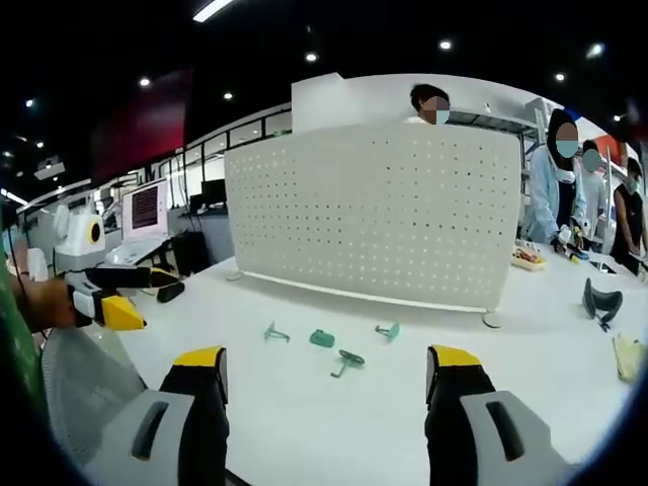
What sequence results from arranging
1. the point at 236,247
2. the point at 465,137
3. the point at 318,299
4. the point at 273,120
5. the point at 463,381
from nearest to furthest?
1. the point at 463,381
2. the point at 465,137
3. the point at 318,299
4. the point at 236,247
5. the point at 273,120

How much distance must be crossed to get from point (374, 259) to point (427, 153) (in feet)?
0.790

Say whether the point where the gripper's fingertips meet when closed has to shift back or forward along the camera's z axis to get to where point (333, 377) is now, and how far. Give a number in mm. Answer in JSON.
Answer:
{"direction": "forward", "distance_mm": 145}

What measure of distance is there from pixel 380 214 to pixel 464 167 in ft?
0.626

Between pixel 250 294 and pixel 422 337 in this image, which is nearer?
pixel 422 337

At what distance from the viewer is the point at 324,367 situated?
0.293 meters

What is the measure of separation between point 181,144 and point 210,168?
16.208ft

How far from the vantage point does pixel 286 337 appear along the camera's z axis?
0.360 m

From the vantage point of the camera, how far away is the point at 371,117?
7.821ft

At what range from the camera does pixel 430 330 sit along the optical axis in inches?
13.76

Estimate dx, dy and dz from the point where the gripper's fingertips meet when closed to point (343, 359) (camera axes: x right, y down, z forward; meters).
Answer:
(0.014, 0.116, 0.178)

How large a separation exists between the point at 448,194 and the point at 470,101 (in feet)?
9.278

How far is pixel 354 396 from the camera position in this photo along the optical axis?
23.6cm

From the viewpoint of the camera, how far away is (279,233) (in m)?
0.522

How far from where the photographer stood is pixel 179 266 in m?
2.398

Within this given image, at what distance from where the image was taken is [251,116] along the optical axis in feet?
11.843

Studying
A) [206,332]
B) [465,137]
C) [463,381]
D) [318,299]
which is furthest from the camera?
[318,299]

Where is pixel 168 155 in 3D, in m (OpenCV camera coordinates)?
(-0.562, -0.337, 0.546)

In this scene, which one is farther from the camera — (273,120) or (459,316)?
(273,120)

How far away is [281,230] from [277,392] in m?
0.369

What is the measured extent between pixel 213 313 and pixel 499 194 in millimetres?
645

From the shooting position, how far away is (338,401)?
231 mm

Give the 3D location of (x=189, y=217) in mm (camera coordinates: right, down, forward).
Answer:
(-1822, -444, 2392)

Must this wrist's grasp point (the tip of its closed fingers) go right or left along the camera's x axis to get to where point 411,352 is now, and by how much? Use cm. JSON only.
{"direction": "right", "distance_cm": 12.6}

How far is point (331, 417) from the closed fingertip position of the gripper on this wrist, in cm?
17.0

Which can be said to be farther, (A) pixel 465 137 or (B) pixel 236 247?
(B) pixel 236 247

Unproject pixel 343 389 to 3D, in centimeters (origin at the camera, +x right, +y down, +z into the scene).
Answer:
(2.2, 19.1, 25.0)
